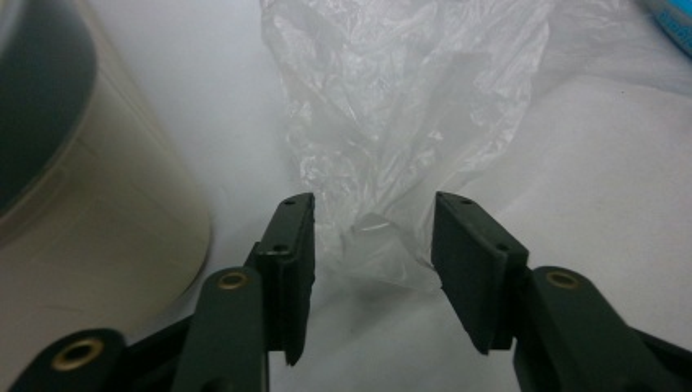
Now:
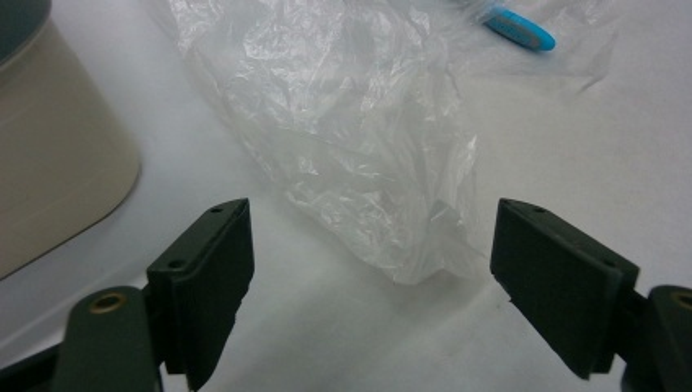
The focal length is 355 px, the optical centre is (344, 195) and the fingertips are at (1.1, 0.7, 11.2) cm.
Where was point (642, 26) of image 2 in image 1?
out of view
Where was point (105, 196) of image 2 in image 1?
[186, 268]
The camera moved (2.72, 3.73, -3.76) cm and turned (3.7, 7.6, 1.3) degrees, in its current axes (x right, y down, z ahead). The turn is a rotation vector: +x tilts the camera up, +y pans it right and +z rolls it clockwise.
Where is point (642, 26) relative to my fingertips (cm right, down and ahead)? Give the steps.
Match in image 1: out of view, so can't triangulate
Depth by eye ≈ 21.4 cm
Right of the camera ≈ 18.2 cm
Down from the camera ≈ -10.3 cm
From the fingertips = (right, down, depth) − fingertips = (18.2, -10.3, 21.4) − (1.1, 0.7, 11.2) = (17.1, -11.0, 10.2) cm
Would the fingertips close on that exact spot? no
